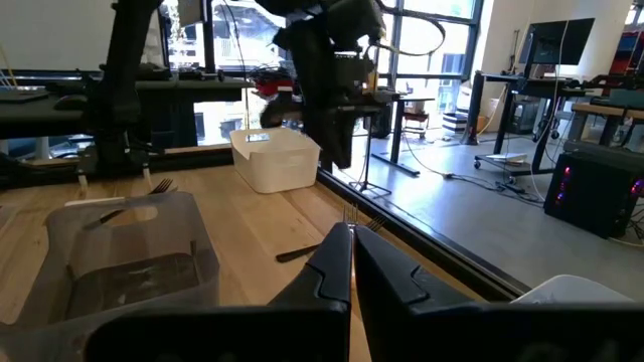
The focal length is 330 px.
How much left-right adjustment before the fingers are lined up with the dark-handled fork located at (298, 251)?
left: 0.050 m

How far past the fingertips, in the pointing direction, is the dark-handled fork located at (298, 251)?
around 0.274 m

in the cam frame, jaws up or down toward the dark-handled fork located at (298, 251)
down

